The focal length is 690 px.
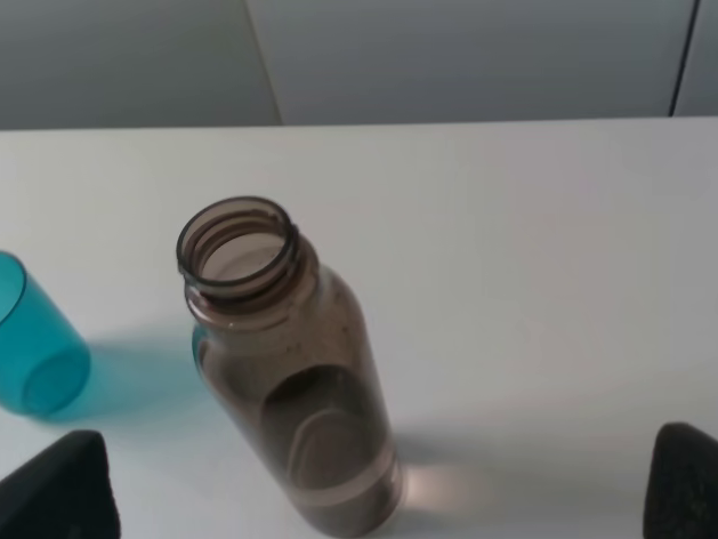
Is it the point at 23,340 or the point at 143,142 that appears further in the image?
the point at 143,142

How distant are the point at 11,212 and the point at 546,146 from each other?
0.408 m

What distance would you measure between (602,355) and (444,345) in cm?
9.2

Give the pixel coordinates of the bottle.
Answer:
[292,371]

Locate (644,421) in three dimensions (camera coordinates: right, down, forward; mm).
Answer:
(157, 84, 386)

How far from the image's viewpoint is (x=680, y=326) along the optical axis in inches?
16.39

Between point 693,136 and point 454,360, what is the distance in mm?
248

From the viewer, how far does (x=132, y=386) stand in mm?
440

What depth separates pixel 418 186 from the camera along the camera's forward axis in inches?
19.94

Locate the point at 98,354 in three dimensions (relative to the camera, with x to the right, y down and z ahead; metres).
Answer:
(-0.170, 0.055, 0.457)

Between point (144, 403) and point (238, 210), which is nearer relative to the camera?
point (238, 210)

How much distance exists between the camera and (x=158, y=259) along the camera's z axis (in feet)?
1.631

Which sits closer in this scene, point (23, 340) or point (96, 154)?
point (23, 340)

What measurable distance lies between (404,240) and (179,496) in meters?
0.215

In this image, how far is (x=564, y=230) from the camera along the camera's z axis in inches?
18.36

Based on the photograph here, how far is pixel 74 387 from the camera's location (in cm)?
43.9

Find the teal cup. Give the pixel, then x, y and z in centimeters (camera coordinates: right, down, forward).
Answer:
(30, 348), at (-18.8, 4.5, 40.2)

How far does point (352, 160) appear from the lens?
53.1 centimetres

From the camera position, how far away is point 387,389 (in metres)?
0.414
